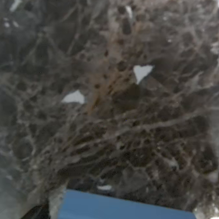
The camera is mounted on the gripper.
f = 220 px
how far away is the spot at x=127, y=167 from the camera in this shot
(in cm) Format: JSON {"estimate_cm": 9.7}
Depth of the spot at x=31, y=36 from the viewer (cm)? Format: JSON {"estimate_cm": 8.0}
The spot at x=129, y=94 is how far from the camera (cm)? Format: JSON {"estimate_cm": 8.6}
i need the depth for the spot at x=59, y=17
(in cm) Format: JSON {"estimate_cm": 7.8}
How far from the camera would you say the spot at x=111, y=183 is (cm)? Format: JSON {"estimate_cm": 10.0}
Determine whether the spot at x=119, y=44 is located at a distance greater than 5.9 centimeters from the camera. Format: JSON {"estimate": true}
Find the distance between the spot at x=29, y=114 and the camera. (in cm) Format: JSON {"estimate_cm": 9.1}
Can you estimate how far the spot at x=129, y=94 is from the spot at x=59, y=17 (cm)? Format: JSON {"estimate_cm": 3.7}
